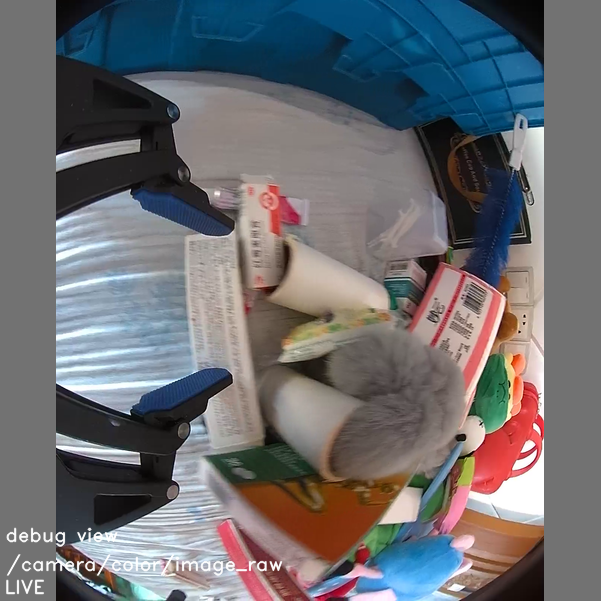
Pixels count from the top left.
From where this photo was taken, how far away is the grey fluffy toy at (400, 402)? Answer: 9 cm
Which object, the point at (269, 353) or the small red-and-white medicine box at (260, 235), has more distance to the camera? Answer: The point at (269, 353)
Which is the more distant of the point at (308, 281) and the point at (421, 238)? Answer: The point at (421, 238)
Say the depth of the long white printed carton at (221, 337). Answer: 13 cm
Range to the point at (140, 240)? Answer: 12 cm
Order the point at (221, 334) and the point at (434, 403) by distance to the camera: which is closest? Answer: The point at (434, 403)
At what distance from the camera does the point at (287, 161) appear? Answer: 17 cm
